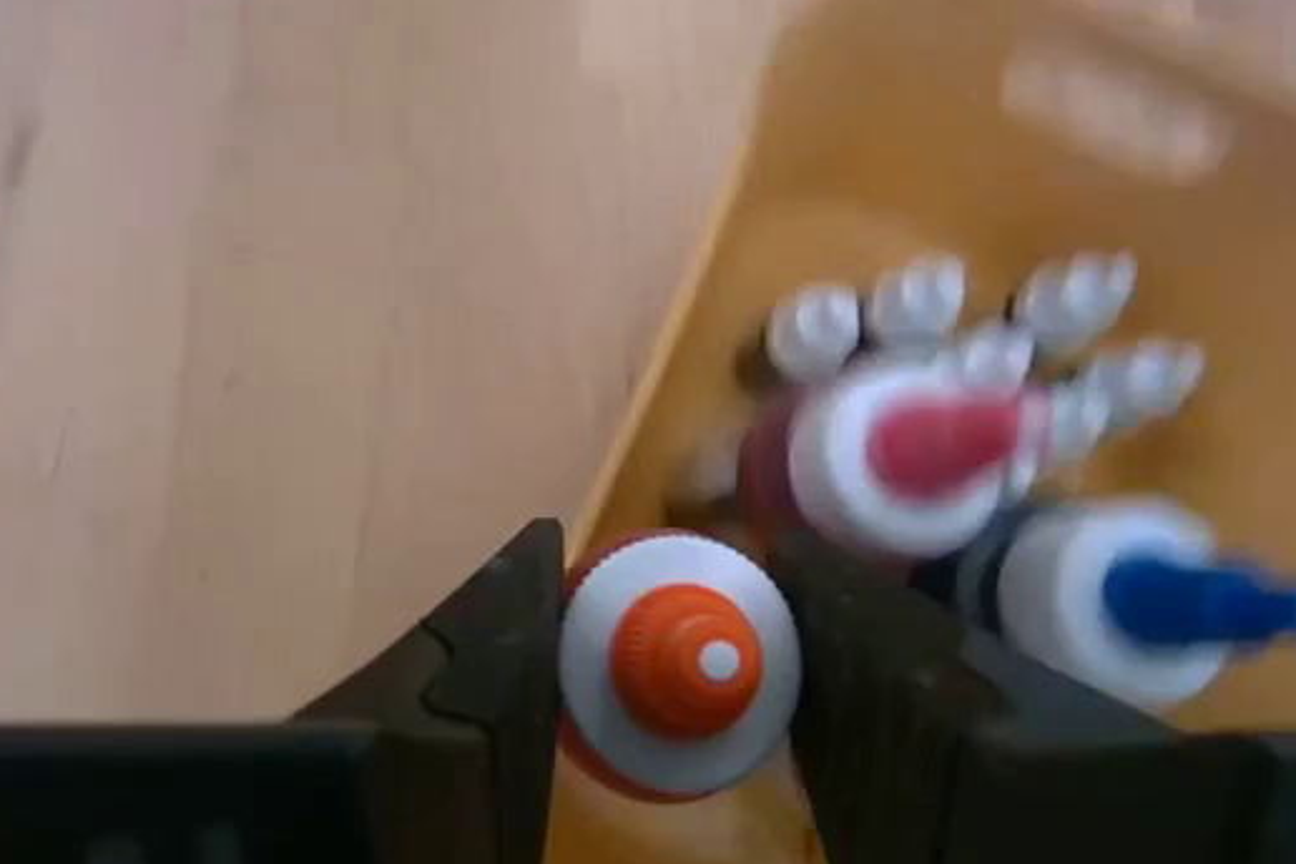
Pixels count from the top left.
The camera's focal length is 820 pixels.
what is distance of the blue-capped bottle at 1141,588 to the camera
Give it in inches. Use a full sentence. -> Along the camera's viewing axis, the blue-capped bottle at 1141,588 is 4.0 inches out.
The orange-capped bottle at 676,664 less wide than 0.41 inches? Reply YES or NO. -> NO.
Could you estimate how far the orange-capped bottle at 676,664 is from the camera? Give it in inches. Use a full sentence. -> The depth at the orange-capped bottle at 676,664 is 3.2 inches.
The red-capped bottle at 907,455 and the orange-capped bottle at 676,664: distance? Give it in inches. Use a full sentence. -> The direct distance between the red-capped bottle at 907,455 and the orange-capped bottle at 676,664 works out to 1.9 inches.
Distance of the red-capped bottle at 907,455 from the lens? Give it in inches. Use a full sentence. -> The depth at the red-capped bottle at 907,455 is 4.3 inches.
